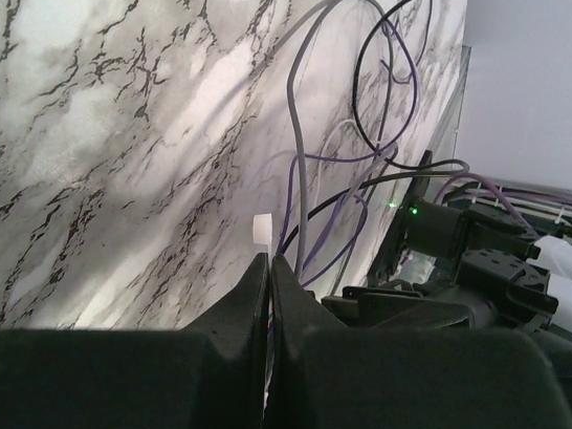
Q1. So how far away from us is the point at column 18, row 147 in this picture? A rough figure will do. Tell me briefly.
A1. 4 in or so.

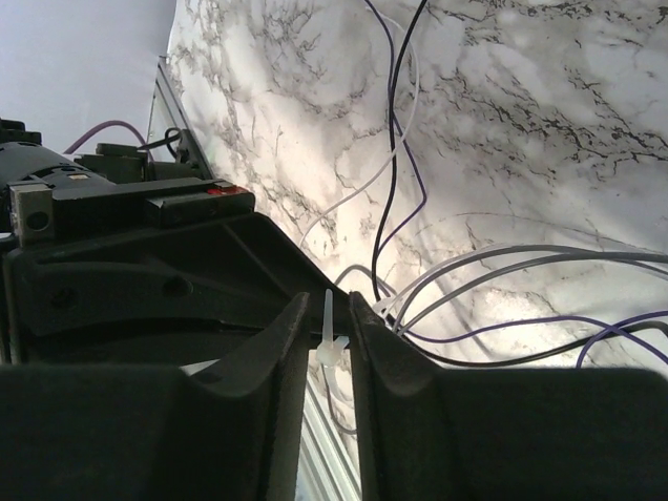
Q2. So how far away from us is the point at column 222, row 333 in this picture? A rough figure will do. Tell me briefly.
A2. 6 in or so.

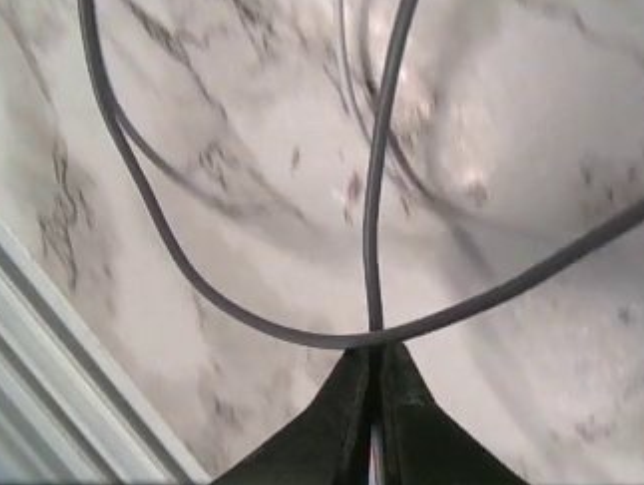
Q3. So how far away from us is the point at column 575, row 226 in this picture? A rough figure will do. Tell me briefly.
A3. 6 in or so.

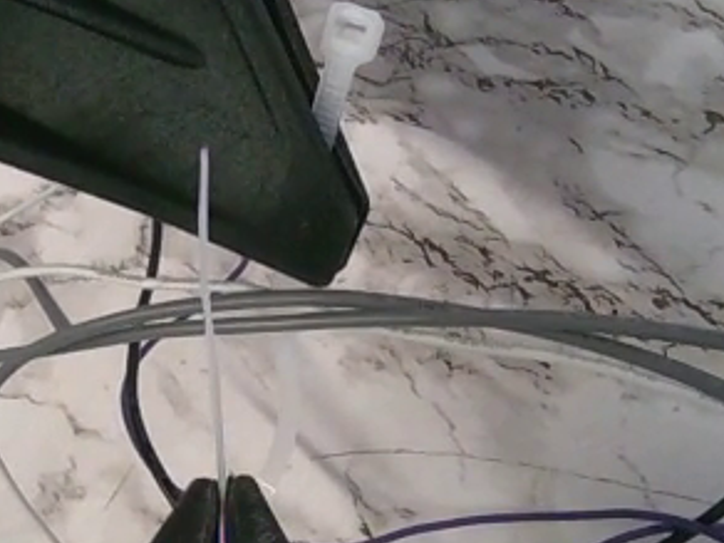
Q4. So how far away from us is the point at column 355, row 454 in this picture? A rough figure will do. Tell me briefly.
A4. 9 in or so.

